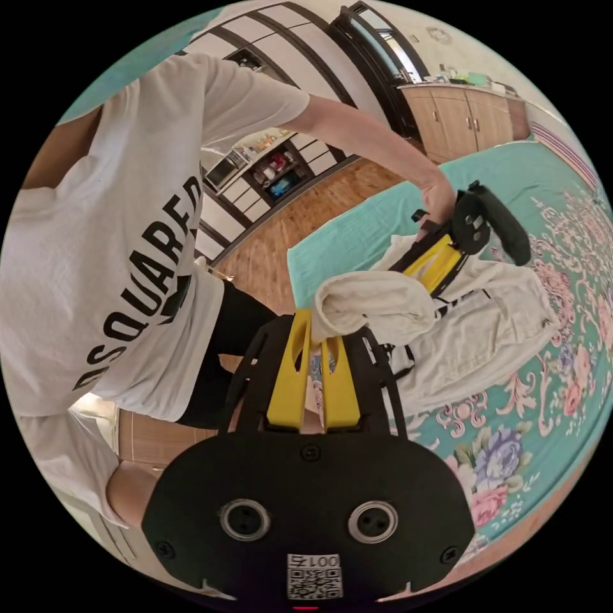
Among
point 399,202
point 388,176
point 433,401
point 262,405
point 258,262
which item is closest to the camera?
point 262,405

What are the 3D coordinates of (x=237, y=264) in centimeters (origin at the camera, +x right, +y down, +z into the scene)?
(-107.4, -70.6, 250.9)

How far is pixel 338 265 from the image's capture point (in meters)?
0.565

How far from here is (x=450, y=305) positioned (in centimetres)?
33.3

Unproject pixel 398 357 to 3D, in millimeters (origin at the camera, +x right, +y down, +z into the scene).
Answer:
(190, 96, 348)

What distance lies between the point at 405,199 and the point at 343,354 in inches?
27.69

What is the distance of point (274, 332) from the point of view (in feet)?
0.314

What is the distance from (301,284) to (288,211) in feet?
6.978

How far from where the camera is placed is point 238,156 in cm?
176.9

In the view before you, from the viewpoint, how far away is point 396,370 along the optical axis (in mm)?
338

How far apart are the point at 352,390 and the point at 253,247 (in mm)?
2676

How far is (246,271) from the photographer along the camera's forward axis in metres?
2.228

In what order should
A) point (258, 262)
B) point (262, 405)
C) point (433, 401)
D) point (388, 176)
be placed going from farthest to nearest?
point (258, 262)
point (388, 176)
point (433, 401)
point (262, 405)

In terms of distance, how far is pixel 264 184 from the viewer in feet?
7.112

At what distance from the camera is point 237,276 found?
2.336m

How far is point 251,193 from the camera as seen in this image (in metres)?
2.185

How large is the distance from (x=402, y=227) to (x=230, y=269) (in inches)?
102.36

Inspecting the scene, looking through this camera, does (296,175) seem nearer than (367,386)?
No

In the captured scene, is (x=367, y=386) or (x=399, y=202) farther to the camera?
(x=399, y=202)

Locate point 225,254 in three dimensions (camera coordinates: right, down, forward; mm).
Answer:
(-1483, -1021, 2905)

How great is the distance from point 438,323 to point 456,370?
109 millimetres

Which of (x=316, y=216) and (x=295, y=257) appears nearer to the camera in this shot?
(x=295, y=257)

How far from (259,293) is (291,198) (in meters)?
1.569
